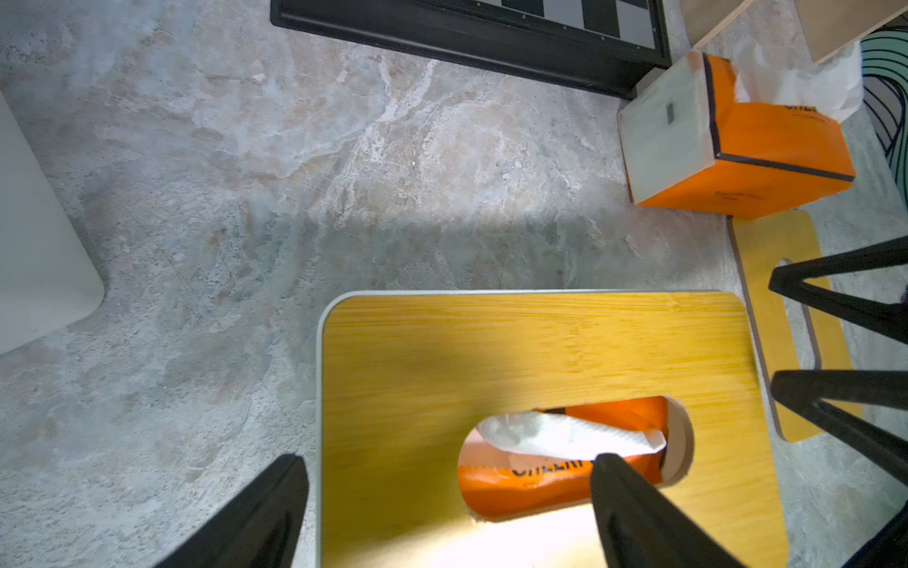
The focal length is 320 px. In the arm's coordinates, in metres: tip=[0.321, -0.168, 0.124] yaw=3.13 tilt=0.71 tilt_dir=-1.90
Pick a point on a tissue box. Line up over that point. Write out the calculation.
Tissue box: pixel (492, 354)
Where the gripper would land: (427, 442)
Gap right in the image: about 0.029 m
Gap up in the image: about 0.032 m
Image right, in the arm's axes = (cos(yaw), sin(yaw)) = (cos(3.13), sin(3.13)) = (-1.000, 0.012)
Image up, in the arm's axes = (-sin(yaw), cos(yaw)) = (-0.012, -1.000)
Move = gap right * image right + gap up * image up = 0.029 * (-1.000, 0.012) + 0.032 * (-0.012, -1.000) = (-0.029, -0.032) m
New position = tip + move = (0.321, -0.168) + (-0.029, -0.032) = (0.292, -0.200) m
Distance to move = sqrt((-0.029)^2 + (-0.032)^2) = 0.043 m
Already lined up (within 0.02 m)? 0.043 >= 0.02, so no
